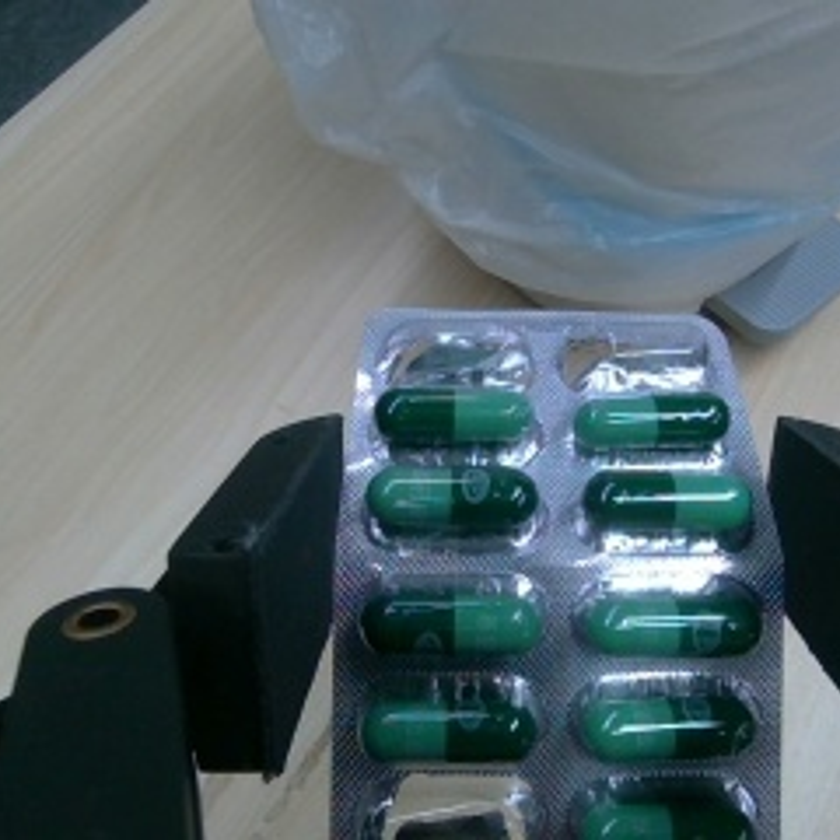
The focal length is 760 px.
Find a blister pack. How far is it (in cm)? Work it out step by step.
Pixel: (554, 579)
Edge pixels: (338, 573), (782, 580)
Size in pixels = √((782 − 338)² + (580 − 573)²) = 444 px
Physical size ≈ 4.9 cm
Distance = focal length × physical size ÷ size in pixels = 760 × 4.9 ÷ 444 = 8.4 cm
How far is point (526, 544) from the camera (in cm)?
8.2
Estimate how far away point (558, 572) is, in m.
0.081
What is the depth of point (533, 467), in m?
0.086
